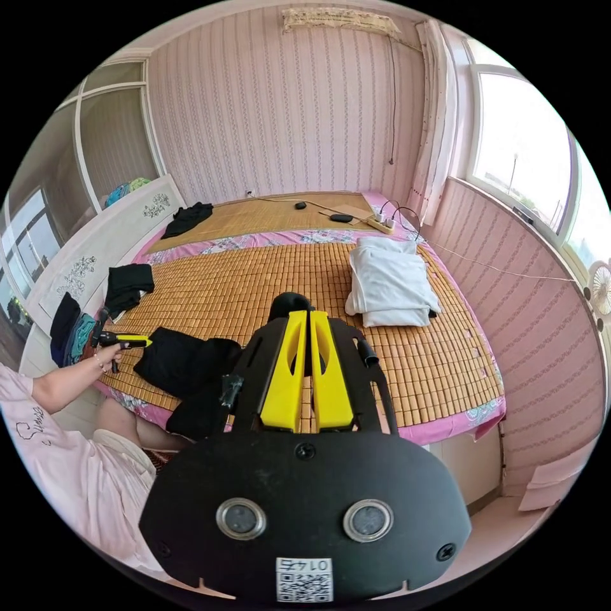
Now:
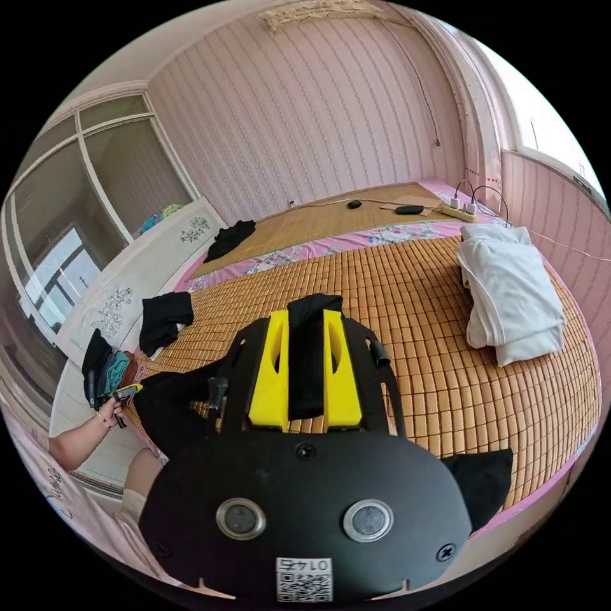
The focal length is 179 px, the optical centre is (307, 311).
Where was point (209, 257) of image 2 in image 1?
[166, 234]
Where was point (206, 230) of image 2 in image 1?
[166, 207]
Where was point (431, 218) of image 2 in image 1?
[356, 227]
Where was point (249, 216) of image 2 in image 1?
[208, 199]
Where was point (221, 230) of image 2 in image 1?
[180, 209]
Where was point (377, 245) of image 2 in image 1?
[306, 244]
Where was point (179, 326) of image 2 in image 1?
[141, 292]
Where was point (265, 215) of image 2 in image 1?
[223, 200]
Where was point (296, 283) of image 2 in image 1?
[240, 265]
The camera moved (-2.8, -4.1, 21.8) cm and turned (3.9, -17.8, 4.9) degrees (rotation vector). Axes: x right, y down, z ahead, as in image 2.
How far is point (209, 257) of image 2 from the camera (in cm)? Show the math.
In image 1: (166, 234)
Lens distortion: too large to triangulate
Depth ~ 118.2 cm
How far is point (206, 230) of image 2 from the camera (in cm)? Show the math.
In image 1: (166, 207)
Lens distortion: too large to triangulate
Depth ~ 133.4 cm
